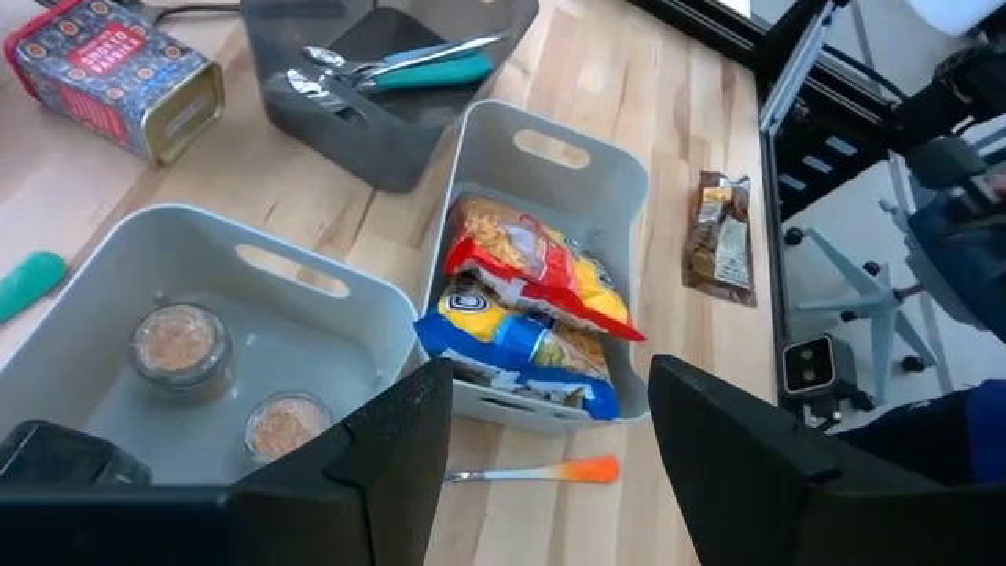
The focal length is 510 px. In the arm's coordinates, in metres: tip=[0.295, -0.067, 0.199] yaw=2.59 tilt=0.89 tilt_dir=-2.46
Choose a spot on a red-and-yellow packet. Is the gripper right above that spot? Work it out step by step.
Red-and-yellow packet: pixel (543, 268)
Going straight down, the gripper lands at: (386, 481)
Offset right in the image ≈ 0.055 m
Offset up in the image ≈ 0.099 m
Image right, in the arm's axes = (cos(yaw), sin(yaw)) = (cos(2.59), sin(2.59)) = (-0.852, 0.524)
Image up, in the arm's axes = (-sin(yaw), cos(yaw)) = (-0.524, -0.852)
Move = offset right × image right + offset up × image up = 0.055 × (-0.852, 0.524) + 0.099 × (-0.524, -0.852) = (-0.099, -0.056) m
Target = tip + move = (0.295, -0.067) + (-0.099, -0.056) = (0.196, -0.123) m
Length of the move = √((-0.099)² + (-0.056)²) = 0.114 m
Lined up (within 0.02 m)? 0.114 ≥ 0.02, so no
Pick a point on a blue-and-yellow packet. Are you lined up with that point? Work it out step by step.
Blue-and-yellow packet: pixel (511, 346)
Going straight down, the gripper lands at: (386, 481)
Offset right in the image ≈ 0.038 m
Offset up in the image ≈ 0.053 m
Image right, in the arm's axes = (cos(yaw), sin(yaw)) = (cos(2.59), sin(2.59)) = (-0.852, 0.524)
Image up, in the arm's axes = (-sin(yaw), cos(yaw)) = (-0.524, -0.852)
Move = offset right × image right + offset up × image up = 0.038 × (-0.852, 0.524) + 0.053 × (-0.524, -0.852) = (-0.060, -0.025) m
Target = tip + move = (0.295, -0.067) + (-0.060, -0.025) = (0.235, -0.092) m
Length of the move = √((-0.060)² + (-0.025)²) = 0.065 m
Lined up (within 0.02 m)? 0.065 ≥ 0.02, so no
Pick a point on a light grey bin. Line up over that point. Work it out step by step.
Light grey bin: pixel (338, 307)
Going straight down, the gripper lands at: (386, 481)
Offset right in the image ≈ -0.041 m
Offset up in the image ≈ 0.084 m
Image right, in the arm's axes = (cos(yaw), sin(yaw)) = (cos(2.59), sin(2.59)) = (-0.852, 0.524)
Image up, in the arm's axes = (-sin(yaw), cos(yaw)) = (-0.524, -0.852)
Move = offset right × image right + offset up × image up = -0.041 × (-0.852, 0.524) + 0.084 × (-0.524, -0.852) = (-0.009, -0.093) m
Target = tip + move = (0.295, -0.067) + (-0.009, -0.093) = (0.286, -0.160) m
Length of the move = √((-0.009)² + (-0.093)²) = 0.093 m
Lined up to begin with (within 0.02 m)? 0.093 ≥ 0.02, so no
